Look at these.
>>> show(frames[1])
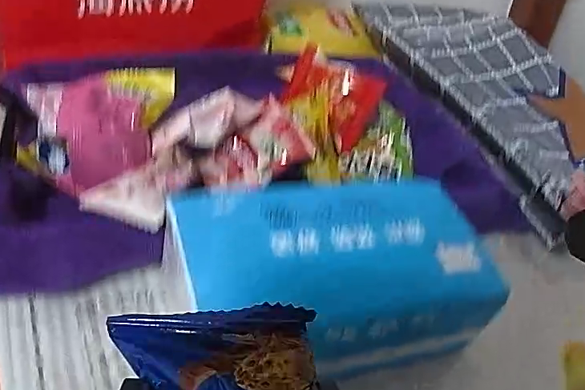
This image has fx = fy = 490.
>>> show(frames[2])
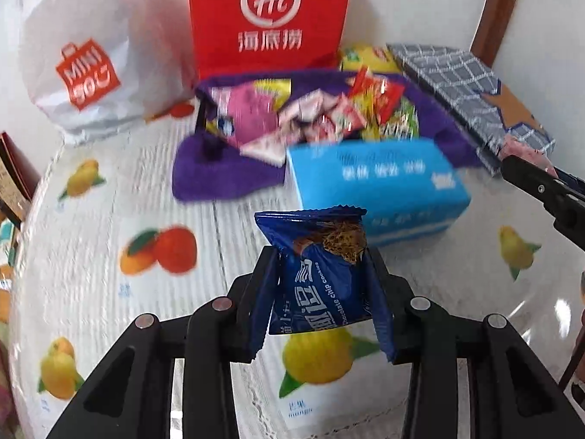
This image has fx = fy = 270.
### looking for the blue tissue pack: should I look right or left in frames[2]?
Right

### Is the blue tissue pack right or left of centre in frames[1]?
Right

